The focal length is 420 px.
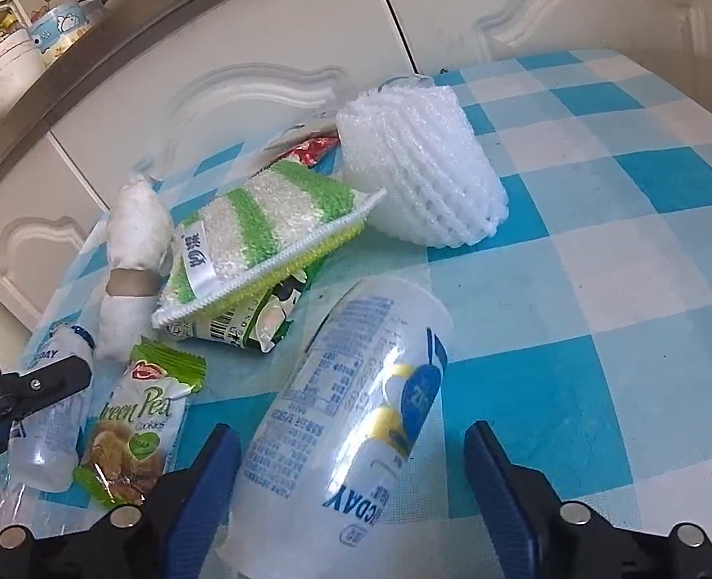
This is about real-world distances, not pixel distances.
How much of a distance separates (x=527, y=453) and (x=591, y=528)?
0.052 meters

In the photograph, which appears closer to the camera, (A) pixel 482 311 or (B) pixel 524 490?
(B) pixel 524 490

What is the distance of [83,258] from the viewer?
0.394 m

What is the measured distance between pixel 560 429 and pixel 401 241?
0.388ft

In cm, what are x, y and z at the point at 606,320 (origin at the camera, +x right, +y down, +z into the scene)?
(8.9, 1.0, 13.1)

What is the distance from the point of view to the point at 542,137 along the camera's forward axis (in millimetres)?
228

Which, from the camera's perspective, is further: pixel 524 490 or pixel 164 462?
pixel 164 462

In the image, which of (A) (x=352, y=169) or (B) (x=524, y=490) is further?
(A) (x=352, y=169)

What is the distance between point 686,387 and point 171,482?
15.0cm

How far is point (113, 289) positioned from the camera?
192 millimetres

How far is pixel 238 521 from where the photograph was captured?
0.091 metres

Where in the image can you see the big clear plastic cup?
(353, 439)

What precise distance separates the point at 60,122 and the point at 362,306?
497 mm

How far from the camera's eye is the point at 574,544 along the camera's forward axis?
5.8 centimetres

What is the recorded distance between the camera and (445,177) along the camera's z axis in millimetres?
160

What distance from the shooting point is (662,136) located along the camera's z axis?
19.1cm

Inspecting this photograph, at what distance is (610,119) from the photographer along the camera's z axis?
8.62 inches

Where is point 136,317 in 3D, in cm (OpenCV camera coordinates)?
(-11.2, 1.2, 19.5)
